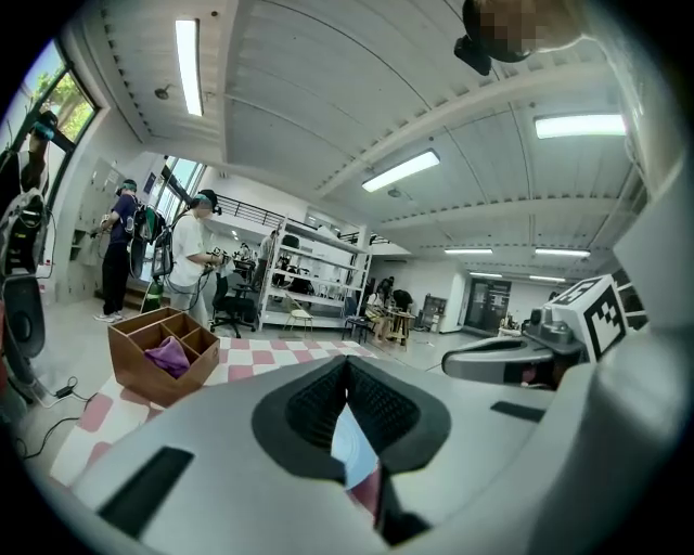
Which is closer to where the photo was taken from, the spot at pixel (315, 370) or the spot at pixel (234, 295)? The spot at pixel (315, 370)
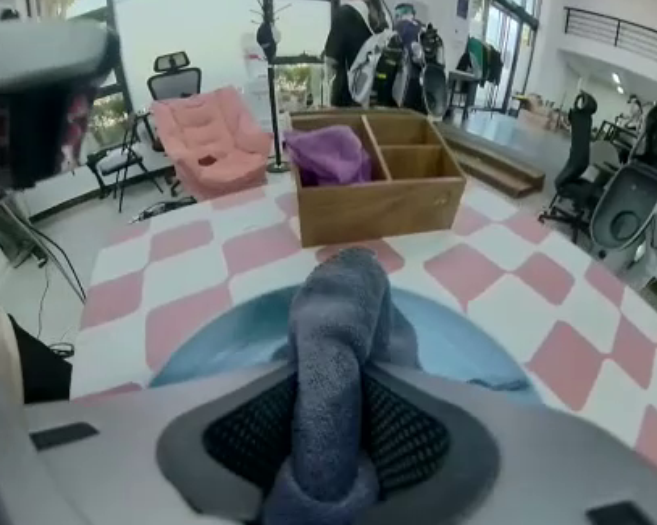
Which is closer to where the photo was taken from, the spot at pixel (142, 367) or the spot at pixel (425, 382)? The spot at pixel (425, 382)
